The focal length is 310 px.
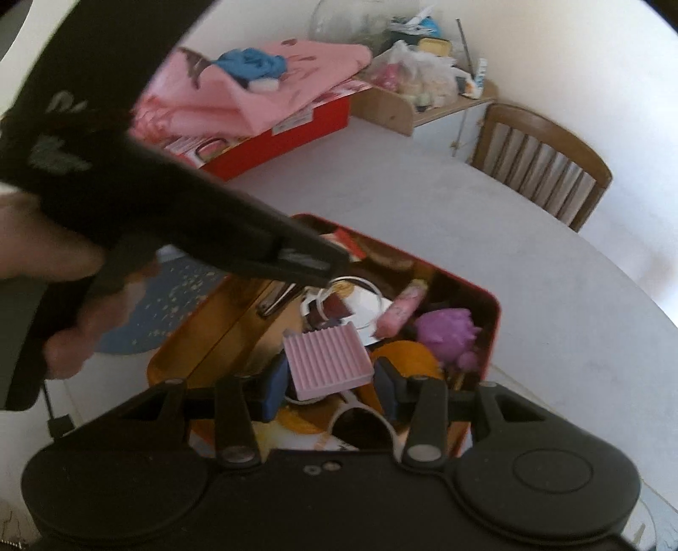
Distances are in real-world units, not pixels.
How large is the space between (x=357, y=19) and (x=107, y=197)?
2.494 ft

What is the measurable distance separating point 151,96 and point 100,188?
360mm

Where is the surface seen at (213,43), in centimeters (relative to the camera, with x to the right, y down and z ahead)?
(-21.8, -45.1, 41.7)

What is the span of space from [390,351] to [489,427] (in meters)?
0.131

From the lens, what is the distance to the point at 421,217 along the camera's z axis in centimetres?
36.5

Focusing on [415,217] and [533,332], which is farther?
[415,217]

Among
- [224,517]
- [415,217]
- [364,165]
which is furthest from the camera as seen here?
[364,165]

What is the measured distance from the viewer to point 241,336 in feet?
0.808

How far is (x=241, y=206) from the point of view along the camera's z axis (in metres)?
0.083

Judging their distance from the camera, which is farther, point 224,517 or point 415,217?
point 415,217

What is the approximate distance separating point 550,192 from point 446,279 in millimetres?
912

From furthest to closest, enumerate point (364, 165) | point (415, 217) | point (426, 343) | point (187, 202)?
point (364, 165) > point (415, 217) > point (426, 343) > point (187, 202)

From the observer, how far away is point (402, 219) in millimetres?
359

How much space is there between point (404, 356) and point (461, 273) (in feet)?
0.540

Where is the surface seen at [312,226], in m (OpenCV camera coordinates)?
(-0.016, -0.053, 0.263)

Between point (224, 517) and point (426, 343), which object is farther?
point (426, 343)

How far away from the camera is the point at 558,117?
0.694m

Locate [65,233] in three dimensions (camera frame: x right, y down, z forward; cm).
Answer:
(-7.7, -1.6, 6.6)

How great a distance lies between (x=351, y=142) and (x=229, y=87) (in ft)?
0.922

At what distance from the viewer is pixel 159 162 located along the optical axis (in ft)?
0.226

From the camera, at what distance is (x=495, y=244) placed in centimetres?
34.3

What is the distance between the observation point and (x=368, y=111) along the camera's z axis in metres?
0.530

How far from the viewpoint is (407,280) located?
253 millimetres
